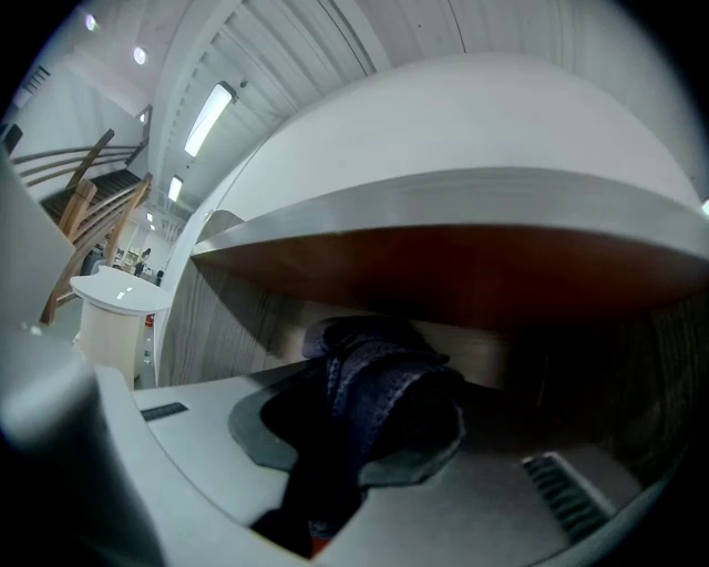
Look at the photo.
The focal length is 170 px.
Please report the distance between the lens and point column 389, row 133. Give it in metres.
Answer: about 0.285 metres
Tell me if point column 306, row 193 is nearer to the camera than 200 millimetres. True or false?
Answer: false
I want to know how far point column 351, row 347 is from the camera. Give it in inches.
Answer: about 3.7 inches
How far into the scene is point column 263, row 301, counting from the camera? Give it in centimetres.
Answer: about 20.9 centimetres
